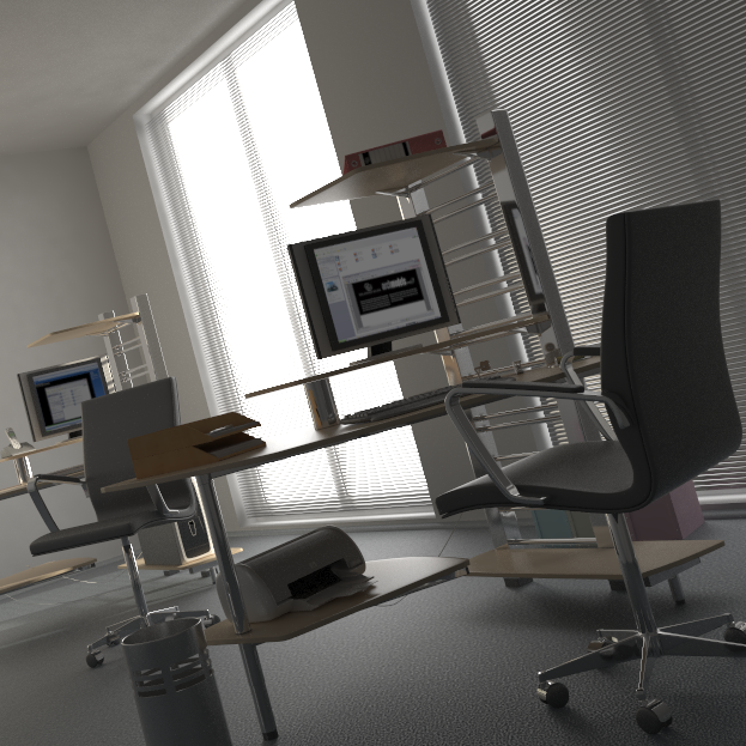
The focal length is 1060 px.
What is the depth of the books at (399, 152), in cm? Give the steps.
Opposite edges: (342, 165), (444, 137)
Physical size ≈ 35.0 cm
Apparent size = sqrt((444 - 342)^2 + (165 - 137)^2) = 106 px
Depth = focal length * physical size / apparent size = 1060 * 35.0 / 106 = 350.0 cm
